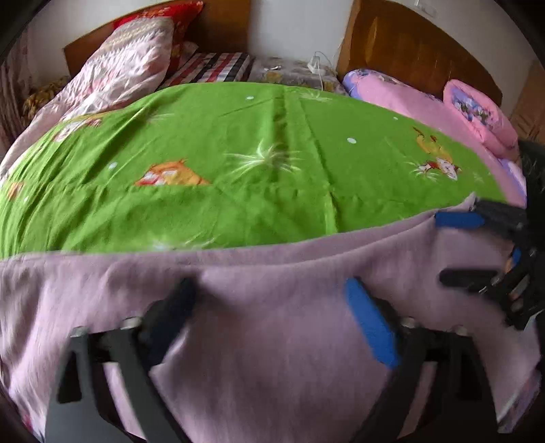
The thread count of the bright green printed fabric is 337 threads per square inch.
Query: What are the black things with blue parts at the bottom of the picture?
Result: Robot gripper jaws
Query: Determine the additional camera distance of the green bed cover at (258, 163) over the spot at (266, 334).
Result: 8.7 cm
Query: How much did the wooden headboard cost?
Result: Can't tell from the photo.
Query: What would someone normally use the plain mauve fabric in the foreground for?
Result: It looks like a blanket, which is normally used to keep a person warm in bed.
Query: What's the distance to point (284, 229) from the camera position?
Result: 14.9 cm
Query: What depth does the camera see point (448, 226) at?
Result: 14.6 cm
Query: Tell me how far into the scene point (297, 199) sits, measured from the camera.
Result: 16.6 cm
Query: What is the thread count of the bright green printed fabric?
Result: The bright green printed fabric has a thread count of 337 threads per square inch.
